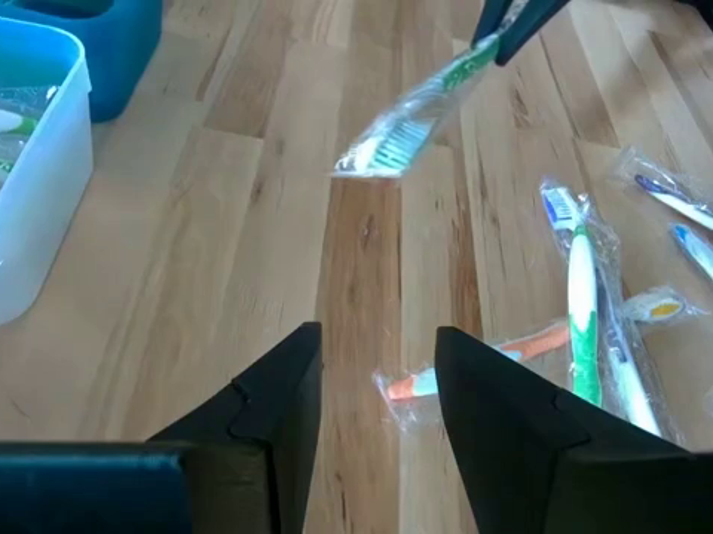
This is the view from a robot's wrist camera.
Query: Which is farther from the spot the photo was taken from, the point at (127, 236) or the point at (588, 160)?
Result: The point at (588, 160), it's more distant.
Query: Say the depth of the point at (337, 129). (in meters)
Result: 0.326 meters, roughly.
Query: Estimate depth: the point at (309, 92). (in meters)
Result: About 0.341 meters from the camera.
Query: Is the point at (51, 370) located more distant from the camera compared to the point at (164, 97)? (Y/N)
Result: N.
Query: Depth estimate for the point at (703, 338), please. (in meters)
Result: Somewhere near 0.291 meters.
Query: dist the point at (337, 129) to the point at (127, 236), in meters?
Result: They're about 0.155 meters apart.
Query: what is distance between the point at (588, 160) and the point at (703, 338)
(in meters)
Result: ~0.149 meters
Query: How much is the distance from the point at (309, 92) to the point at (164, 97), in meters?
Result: 0.099 meters
